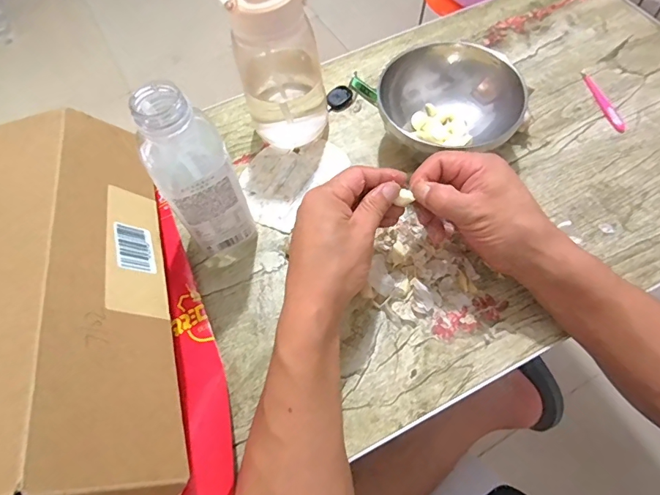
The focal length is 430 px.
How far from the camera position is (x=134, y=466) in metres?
0.232

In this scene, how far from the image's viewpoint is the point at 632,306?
32.7cm

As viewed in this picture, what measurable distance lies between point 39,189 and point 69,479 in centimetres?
22.8

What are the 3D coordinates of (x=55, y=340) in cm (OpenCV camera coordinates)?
(-16.1, 5.5, 25.1)

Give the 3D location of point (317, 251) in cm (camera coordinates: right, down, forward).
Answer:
(-0.9, 0.3, 31.6)

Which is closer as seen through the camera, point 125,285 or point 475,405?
point 125,285

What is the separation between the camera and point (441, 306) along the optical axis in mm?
396

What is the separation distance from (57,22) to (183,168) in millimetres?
1891

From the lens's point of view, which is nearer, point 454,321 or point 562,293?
point 562,293

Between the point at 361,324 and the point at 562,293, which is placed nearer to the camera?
the point at 562,293

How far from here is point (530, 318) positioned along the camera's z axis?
15.21 inches

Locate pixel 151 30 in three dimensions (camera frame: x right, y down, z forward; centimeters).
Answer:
(-68.0, -82.8, 163.5)

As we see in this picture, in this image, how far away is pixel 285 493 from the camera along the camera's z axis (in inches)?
10.86

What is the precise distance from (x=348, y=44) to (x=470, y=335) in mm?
1613

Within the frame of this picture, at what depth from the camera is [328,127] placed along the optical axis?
50.7cm

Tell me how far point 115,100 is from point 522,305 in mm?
1665

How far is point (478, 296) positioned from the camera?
1.311 feet

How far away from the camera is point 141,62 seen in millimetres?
1626

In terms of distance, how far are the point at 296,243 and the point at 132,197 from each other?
0.170 meters

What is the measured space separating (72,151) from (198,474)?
0.286m

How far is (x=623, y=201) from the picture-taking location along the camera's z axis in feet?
1.438

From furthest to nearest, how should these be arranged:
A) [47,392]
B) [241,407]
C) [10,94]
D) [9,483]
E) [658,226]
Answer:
[10,94] → [658,226] → [241,407] → [47,392] → [9,483]

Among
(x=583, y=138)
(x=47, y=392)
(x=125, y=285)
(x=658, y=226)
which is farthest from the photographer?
(x=583, y=138)
